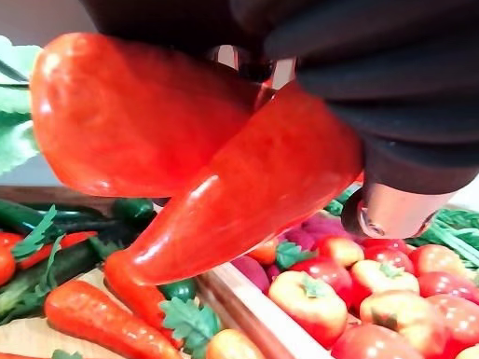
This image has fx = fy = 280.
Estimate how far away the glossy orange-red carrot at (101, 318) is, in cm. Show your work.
Real size: about 12.4 cm
Edges: (48, 296), (176, 349)
Size in the image = sqrt((176 - 48)^2 + (349 - 296)^2) = 139 px
Depth = focal length * real size / size in the image = 280 * 12.4 / 139 = 25.0 cm
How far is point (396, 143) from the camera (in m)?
0.067
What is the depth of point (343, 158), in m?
0.088
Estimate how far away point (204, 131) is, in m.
0.094
